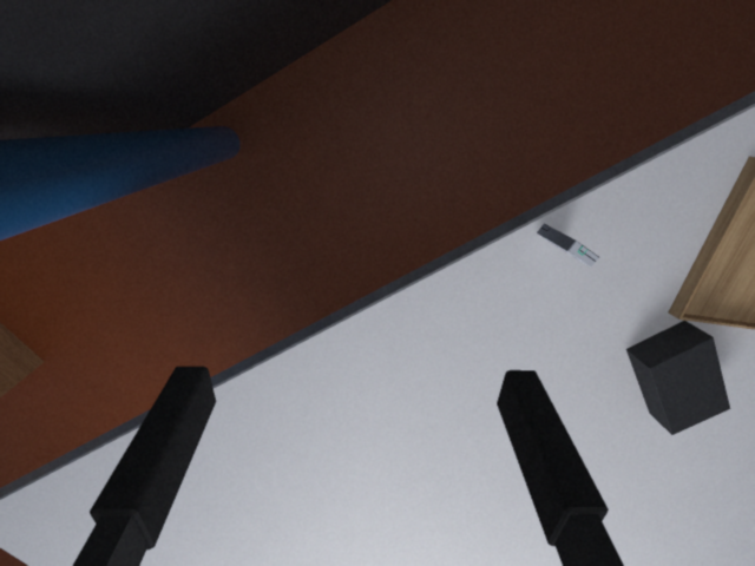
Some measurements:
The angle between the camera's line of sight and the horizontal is 66 degrees.
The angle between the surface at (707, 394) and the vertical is 90 degrees.
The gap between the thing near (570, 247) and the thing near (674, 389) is 16.7 cm.
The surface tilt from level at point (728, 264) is 0 degrees.
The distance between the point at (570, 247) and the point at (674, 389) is 24.7 cm.
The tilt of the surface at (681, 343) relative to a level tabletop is 90 degrees.
